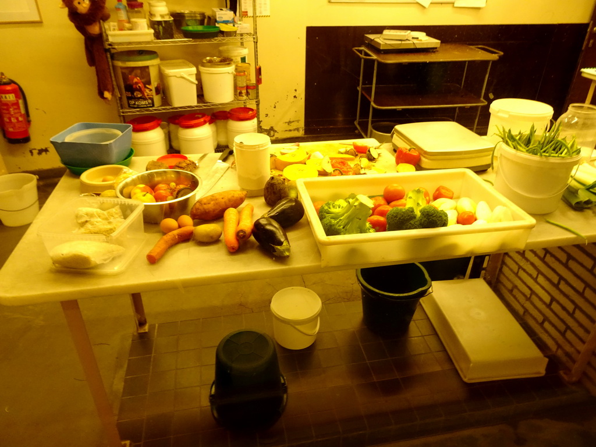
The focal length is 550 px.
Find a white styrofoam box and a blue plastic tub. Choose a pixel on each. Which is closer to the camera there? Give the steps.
White styrofoam box: pixel (414, 238), depth ≈ 140.5 cm
Blue plastic tub: pixel (92, 148), depth ≈ 174.8 cm
Depths: 140.5 < 174.8
Closer to the camera: white styrofoam box
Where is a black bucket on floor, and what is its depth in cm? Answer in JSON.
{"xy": [247, 382], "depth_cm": 176.1}
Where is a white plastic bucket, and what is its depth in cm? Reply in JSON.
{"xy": [532, 178], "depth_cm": 154.5}
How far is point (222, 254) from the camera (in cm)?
146.5
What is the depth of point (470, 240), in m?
1.45
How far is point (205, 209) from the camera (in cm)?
155.8
